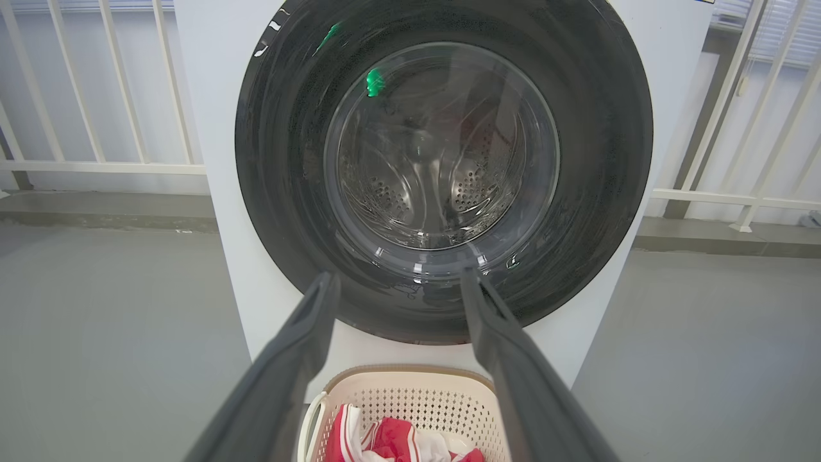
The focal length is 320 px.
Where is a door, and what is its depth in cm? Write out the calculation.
Location: (596, 161)
Endpoints: (238, 172), (647, 172)
Span in the image = 647 - 238 = 409 px
Real span: about 45.4 cm
Depth = focal length * real span / span in the image = 320 * 45.4 / 409 = 35.5 cm
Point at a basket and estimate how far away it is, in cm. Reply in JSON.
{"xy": [410, 385], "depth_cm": 53.0}
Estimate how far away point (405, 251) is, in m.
0.473
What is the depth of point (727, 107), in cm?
108.6
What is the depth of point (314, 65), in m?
0.314
